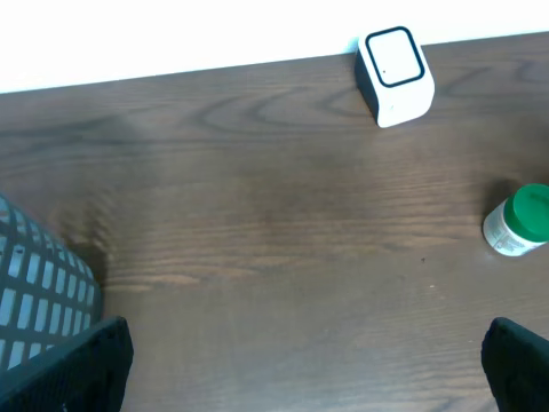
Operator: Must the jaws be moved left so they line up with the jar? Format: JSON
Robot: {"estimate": false}
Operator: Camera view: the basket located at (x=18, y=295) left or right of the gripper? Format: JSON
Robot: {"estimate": "left"}
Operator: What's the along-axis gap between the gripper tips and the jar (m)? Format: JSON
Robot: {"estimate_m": 0.301}
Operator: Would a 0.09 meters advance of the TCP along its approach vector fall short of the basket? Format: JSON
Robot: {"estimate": true}
